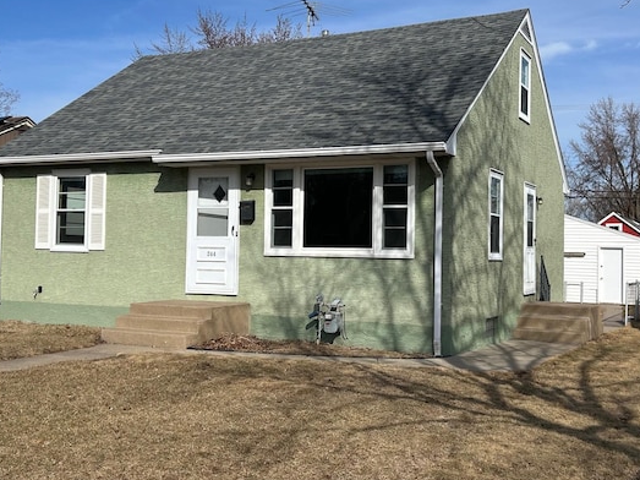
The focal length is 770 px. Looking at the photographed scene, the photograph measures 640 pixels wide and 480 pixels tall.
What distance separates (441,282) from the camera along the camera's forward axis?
35.2 ft

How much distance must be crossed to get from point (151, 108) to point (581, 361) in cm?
888

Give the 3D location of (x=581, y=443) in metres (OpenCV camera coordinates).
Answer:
(2.12, 1.65, 6.25)

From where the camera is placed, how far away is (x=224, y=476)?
5206 mm

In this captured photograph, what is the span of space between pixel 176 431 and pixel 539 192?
11.5 metres

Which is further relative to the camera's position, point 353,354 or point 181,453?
point 353,354

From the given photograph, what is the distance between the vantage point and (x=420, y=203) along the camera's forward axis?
10953 mm

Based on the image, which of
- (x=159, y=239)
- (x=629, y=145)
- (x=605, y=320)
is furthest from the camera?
(x=629, y=145)

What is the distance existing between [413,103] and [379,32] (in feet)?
14.1

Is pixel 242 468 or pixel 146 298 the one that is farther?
pixel 146 298

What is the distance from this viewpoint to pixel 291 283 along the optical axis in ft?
38.6

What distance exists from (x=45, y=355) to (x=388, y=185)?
5.27 meters

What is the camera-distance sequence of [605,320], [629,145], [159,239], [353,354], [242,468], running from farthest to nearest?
[629,145], [605,320], [159,239], [353,354], [242,468]

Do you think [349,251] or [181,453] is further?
[349,251]

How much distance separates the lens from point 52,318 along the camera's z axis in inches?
536

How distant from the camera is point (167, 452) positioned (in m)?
5.73

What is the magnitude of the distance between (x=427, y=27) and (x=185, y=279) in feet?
22.6

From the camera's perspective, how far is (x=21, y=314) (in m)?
13.9

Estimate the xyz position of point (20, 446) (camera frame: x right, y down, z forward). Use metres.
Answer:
(-2.26, 1.55, 5.83)

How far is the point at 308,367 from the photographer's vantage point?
30.9 ft

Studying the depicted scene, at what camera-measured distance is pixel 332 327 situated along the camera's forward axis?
36.5ft

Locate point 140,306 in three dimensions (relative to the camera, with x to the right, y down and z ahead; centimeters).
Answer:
(-275, 102, 1178)

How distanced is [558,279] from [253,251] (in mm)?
8309
